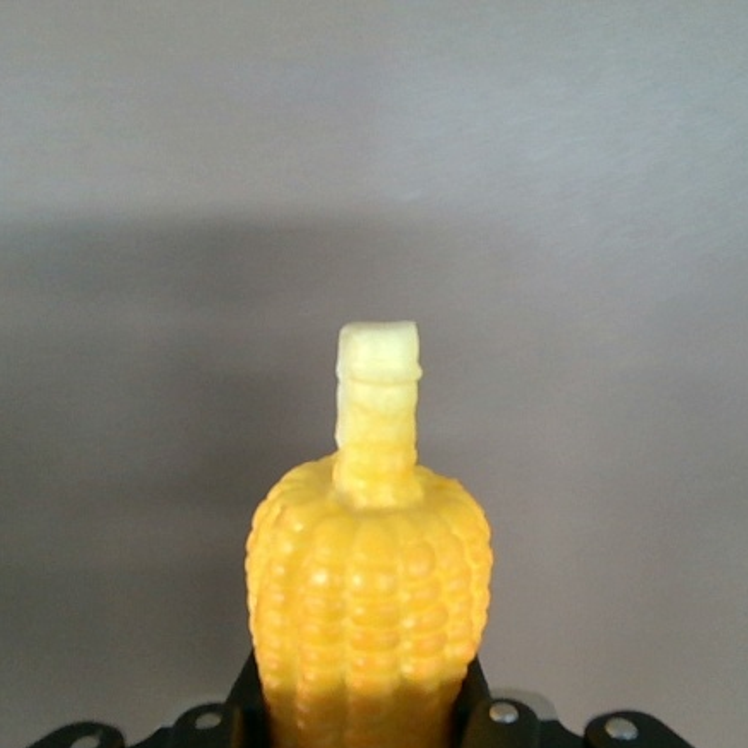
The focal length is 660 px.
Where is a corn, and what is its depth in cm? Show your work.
Location: (367, 543)
Edges: (247, 571), (488, 571)
Apparent span = 488 - 247 = 241 px
Physical span ≈ 4.6 cm
Depth = focal length · physical span / apparent span = 660 · 4.6 / 241 = 12.6 cm
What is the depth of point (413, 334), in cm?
12.7
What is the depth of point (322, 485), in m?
0.130
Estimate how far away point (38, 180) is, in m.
0.254
